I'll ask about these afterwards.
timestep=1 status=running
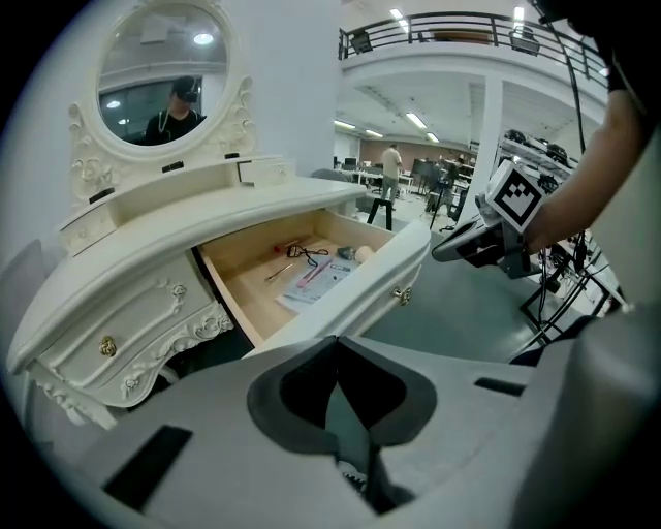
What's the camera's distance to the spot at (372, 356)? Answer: Maybe 7.6 centimeters.
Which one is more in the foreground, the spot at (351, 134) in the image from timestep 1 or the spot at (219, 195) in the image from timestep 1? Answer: The spot at (219, 195) in the image from timestep 1 sits closer.
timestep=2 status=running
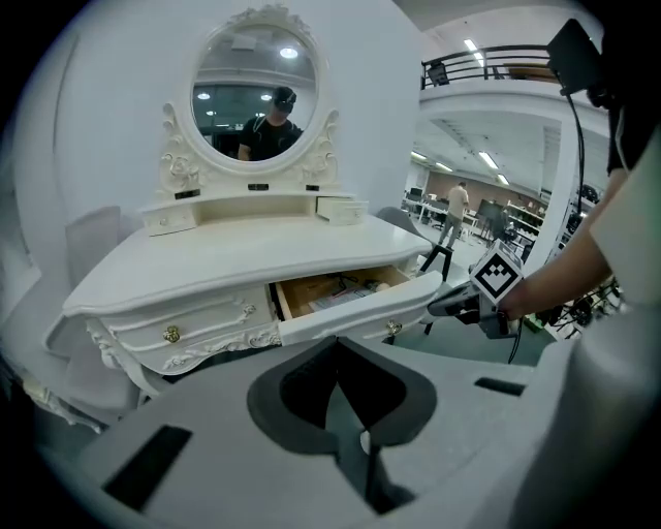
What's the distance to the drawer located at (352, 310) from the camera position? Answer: Approximately 23.8 centimeters.
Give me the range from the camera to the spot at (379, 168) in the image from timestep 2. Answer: That's 71.0 centimeters.
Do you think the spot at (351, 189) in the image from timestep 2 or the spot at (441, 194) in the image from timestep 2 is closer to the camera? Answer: The nearer one is the spot at (351, 189) in the image from timestep 2.
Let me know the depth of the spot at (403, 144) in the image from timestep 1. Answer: It's roughly 503.9 centimeters from the lens.
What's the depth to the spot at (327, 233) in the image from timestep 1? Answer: It's about 43.9 centimeters away.
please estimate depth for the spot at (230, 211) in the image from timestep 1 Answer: Somewhere near 22.0 centimeters.
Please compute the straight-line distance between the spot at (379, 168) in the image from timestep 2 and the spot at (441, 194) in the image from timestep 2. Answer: It comes to 560.3 centimeters.
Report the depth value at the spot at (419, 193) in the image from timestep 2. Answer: The spot at (419, 193) in the image from timestep 2 sits about 489.0 centimeters away.
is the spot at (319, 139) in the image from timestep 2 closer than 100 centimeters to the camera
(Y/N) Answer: Y
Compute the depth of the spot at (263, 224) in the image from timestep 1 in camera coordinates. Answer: Its depth is about 33.3 centimeters.
